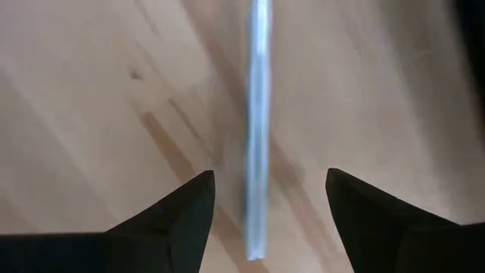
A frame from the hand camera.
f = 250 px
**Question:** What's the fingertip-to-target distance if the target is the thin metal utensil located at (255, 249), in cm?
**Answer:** The gap is 4.7 centimetres.

